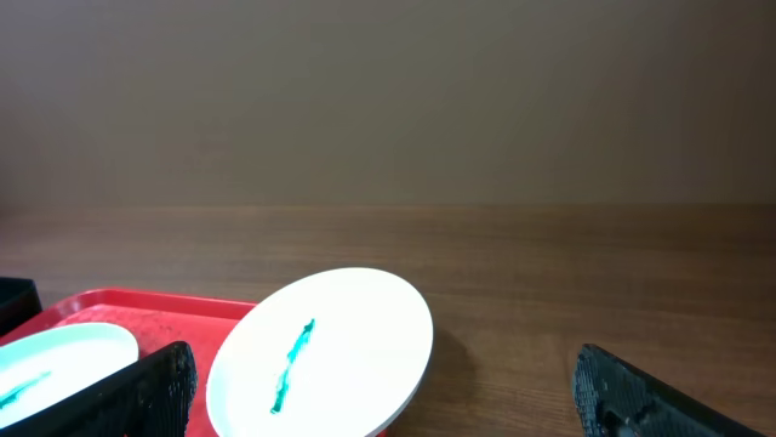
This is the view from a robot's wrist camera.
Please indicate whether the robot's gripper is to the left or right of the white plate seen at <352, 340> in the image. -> right
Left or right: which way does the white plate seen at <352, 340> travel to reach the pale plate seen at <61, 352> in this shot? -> left
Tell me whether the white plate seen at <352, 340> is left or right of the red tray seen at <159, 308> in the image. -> right
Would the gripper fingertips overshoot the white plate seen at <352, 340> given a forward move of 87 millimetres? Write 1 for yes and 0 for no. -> 0
